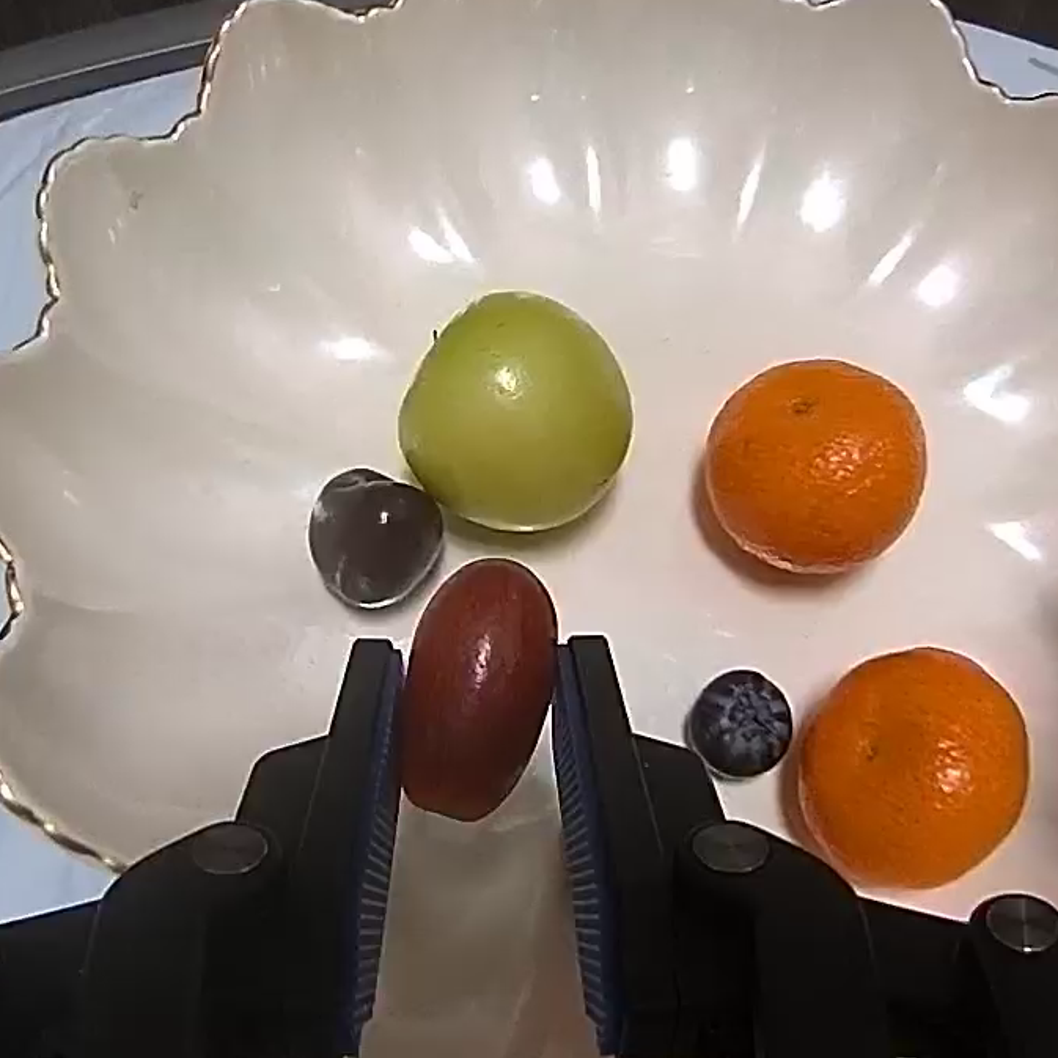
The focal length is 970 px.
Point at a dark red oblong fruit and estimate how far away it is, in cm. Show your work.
Position in the image: (483, 656)
Opposite edges: (461, 820), (494, 559)
Size in pixels = sqrt((494 - 461)^2 + (820 - 559)^2) = 263 px
Physical size ≈ 3.4 cm
Depth = focal length * physical size / size in pixels = 970 * 3.4 / 263 = 12.5 cm
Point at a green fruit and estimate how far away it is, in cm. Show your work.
Position in the image: (517, 414)
Opposite edges: (458, 514), (581, 317)
Size in pixels = sqrt((581 - 458)^2 + (514 - 317)^2) = 232 px
Physical size ≈ 4.6 cm
Depth = focal length * physical size / size in pixels = 970 * 4.6 / 232 = 19.2 cm
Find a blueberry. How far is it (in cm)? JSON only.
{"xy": [736, 719], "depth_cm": 17.8}
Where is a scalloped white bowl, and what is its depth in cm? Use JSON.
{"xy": [736, 173], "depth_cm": 25.6}
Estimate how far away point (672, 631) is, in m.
0.204
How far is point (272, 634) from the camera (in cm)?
19.8
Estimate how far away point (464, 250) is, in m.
0.252
